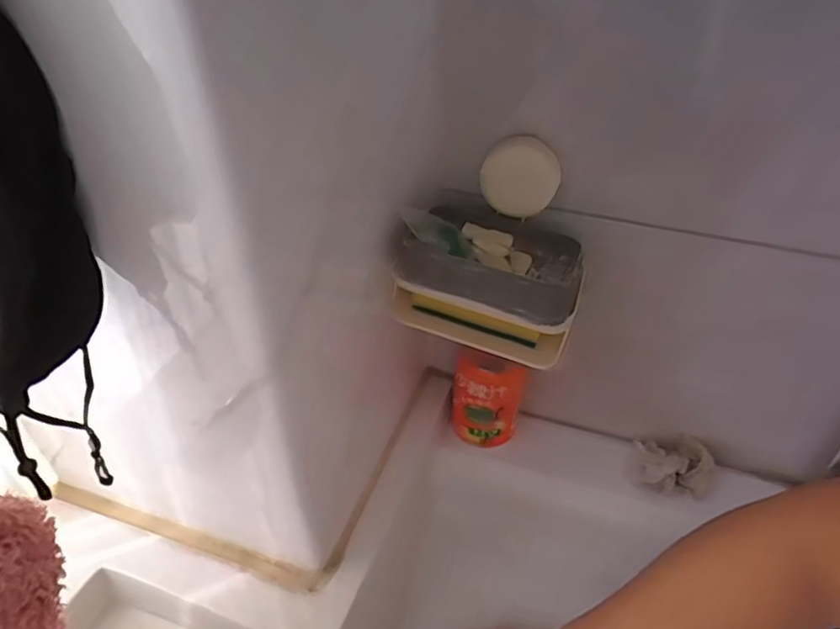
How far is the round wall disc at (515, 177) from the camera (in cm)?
42.2
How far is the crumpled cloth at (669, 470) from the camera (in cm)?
52.4
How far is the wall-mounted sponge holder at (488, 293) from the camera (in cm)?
44.2
